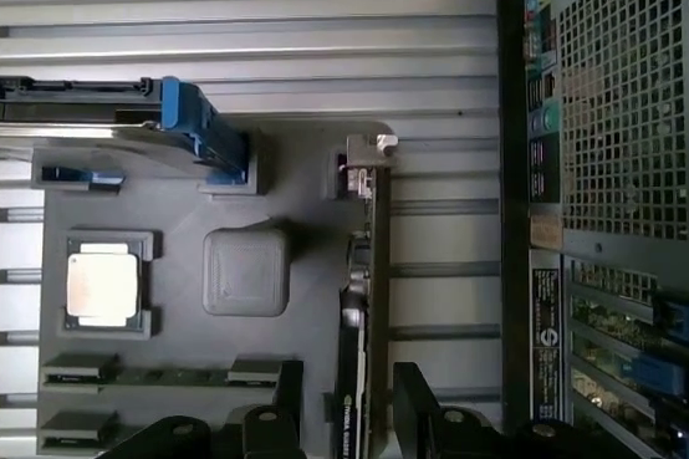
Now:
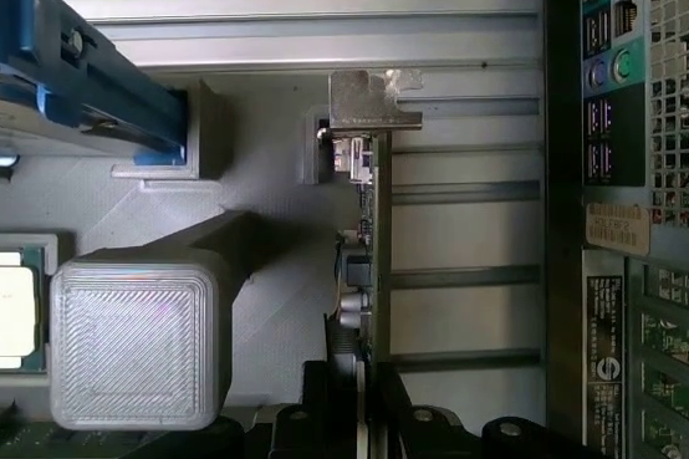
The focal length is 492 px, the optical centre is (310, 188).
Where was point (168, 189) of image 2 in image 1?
[229, 202]
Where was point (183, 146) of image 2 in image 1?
[244, 171]
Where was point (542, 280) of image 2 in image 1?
[500, 272]
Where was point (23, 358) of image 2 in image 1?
[127, 319]
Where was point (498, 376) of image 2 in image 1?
[468, 344]
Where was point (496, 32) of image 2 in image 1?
[468, 90]
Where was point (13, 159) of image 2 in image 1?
[121, 179]
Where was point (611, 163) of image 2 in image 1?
[544, 186]
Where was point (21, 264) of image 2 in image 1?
[128, 252]
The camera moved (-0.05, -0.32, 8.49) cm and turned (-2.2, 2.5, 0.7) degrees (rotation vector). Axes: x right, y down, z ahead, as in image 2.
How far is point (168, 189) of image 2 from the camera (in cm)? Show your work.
Match in image 1: (229, 202)
Lens distortion: small
Corrected for the turn = (229, 202) rotated by (2.2, -2.5, -0.7) degrees = (207, 184)
Parallax in x = 207 - 168 = 39 px
Pixels from centre = 207 - 310 = -103 px
Depth = (focal length * move right - pixels from centre * move ahead) / parallax = (492 * (-0.05) - (-103) * 8.49) / 39 = (-24.6 - (-874.47)) / 39 = 849.87 / 39 = 21.8 cm
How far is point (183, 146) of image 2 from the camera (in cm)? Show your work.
Match in image 1: (244, 171)
Lens distortion: small
Corrected for the turn = (244, 171) rotated by (2.2, -2.5, -0.7) degrees = (222, 153)
Parallax in x = 222 - 183 = 39 px
Pixels from centre = 222 - 310 = -88 px
Depth = (focal length * move right - pixels from centre * move ahead) / parallax = (492 * (-0.05) - (-88) * 8.49) / 39 = (-24.6 - (-747.12)) / 39 = 722.52 / 39 = 18.5 cm
